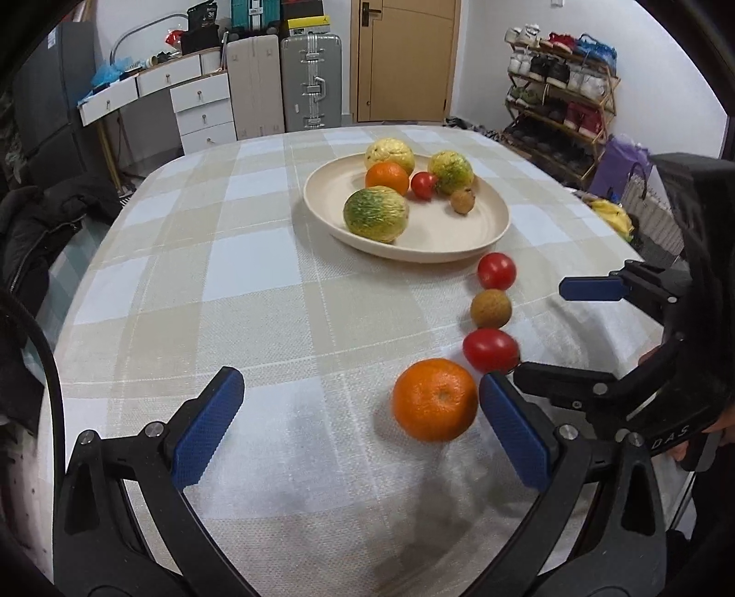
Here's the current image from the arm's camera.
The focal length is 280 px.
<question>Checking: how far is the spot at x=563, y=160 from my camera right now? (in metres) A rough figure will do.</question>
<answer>Approx. 1.11 metres.</answer>
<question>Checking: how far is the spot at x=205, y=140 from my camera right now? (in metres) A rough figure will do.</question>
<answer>Approx. 1.32 metres.</answer>
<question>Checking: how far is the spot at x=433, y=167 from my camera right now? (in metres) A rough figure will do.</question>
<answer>Approx. 0.27 metres.</answer>
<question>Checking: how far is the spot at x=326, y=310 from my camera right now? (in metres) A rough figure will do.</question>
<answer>Approx. 0.18 metres.</answer>
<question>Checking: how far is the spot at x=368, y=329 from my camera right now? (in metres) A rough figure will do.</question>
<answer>Approx. 0.17 metres.</answer>
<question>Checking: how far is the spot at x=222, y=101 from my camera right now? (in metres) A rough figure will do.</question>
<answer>Approx. 1.18 metres.</answer>
